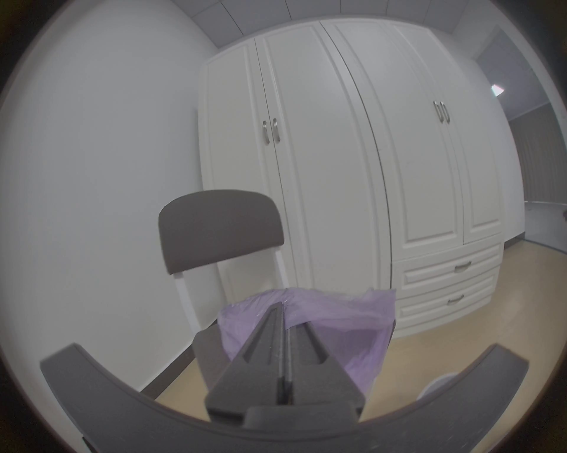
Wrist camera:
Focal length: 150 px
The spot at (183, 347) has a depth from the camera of 0.59m.
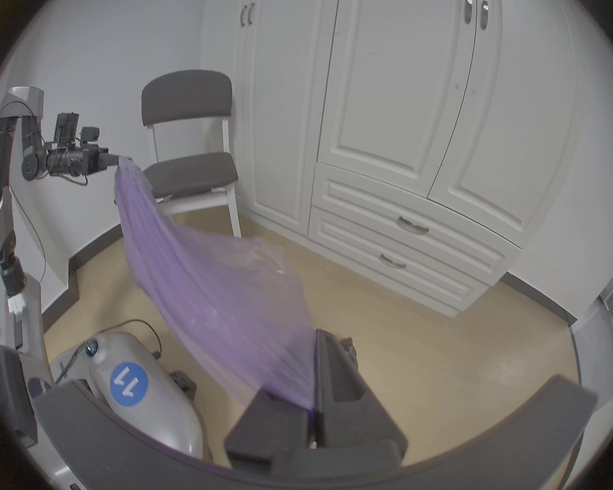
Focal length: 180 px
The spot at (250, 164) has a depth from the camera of 0.80m.
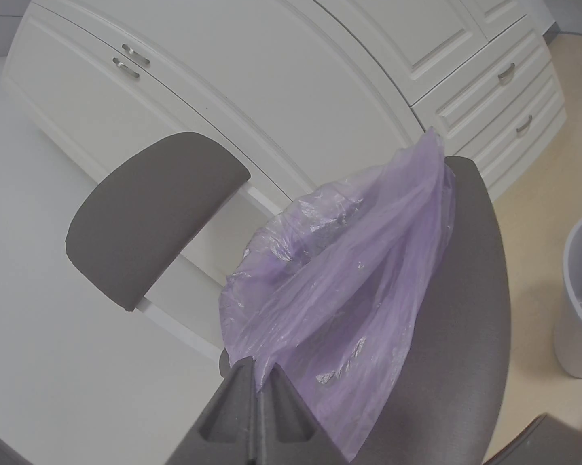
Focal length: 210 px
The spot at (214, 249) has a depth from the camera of 0.64m.
